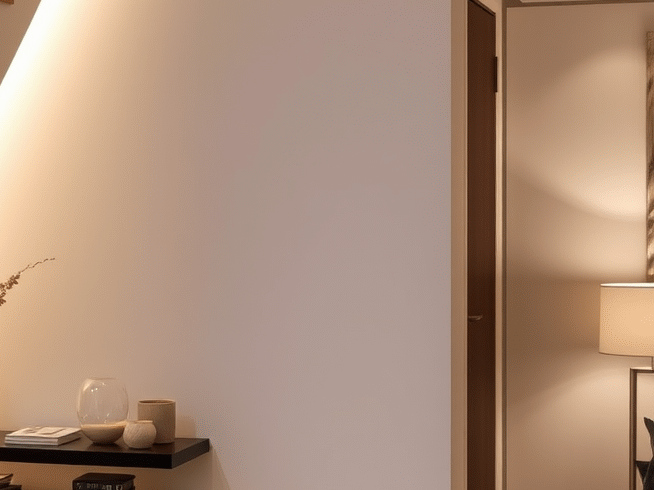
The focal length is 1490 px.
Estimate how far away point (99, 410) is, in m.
5.05
